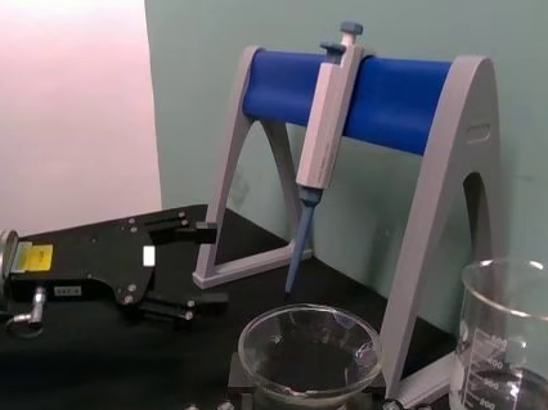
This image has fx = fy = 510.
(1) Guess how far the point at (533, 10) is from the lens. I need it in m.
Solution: 0.381 metres.
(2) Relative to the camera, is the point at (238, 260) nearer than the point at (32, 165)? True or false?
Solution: True.
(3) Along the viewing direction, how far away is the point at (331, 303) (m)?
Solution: 0.567 metres.
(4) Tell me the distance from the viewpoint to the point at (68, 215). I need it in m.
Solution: 1.046 metres.
